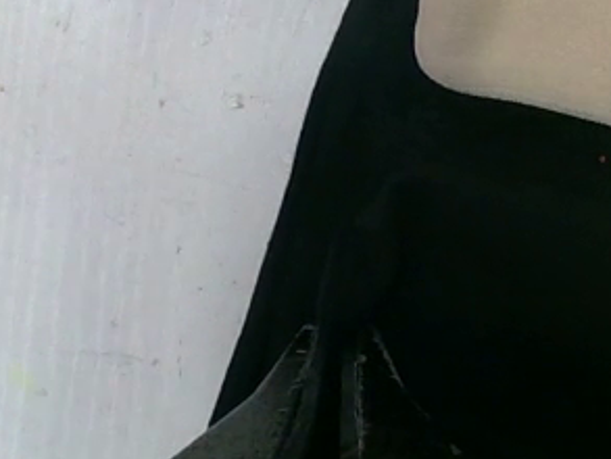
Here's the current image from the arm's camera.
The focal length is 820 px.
**What is the distance between the camera and the surface at (53, 111)? Answer in a sentence.**
The camera is separated from the surface at (53, 111) by 6.4in.

**Is the surface at (1, 426) nearer to the point the photo was taken from than the surface at (449, 426)? Write 1 for yes and 0 for no.**
0

**Estimate the distance between the camera and the surface at (428, 370). Answer in a sentence.**
The surface at (428, 370) lies at roughly 5.6in from the camera.

**distance from camera to the surface at (320, 318)? Answer in a sentence.**
The depth of the surface at (320, 318) is 5.7in.

**Looking at this photo, what's the depth of the surface at (403, 288)? Answer in a sentence.**
Looking through the camera, the surface at (403, 288) is about 5.6in away.

**I want to know how far the surface at (1, 426) is from the surface at (53, 111). Answer in a sentence.**
The distance from the surface at (1, 426) to the surface at (53, 111) is 2.6in.

**So how far away from us is the surface at (163, 78) in this picture? Answer in a sentence.**
Relative to the camera, the surface at (163, 78) sits at a depth of 6.2in.

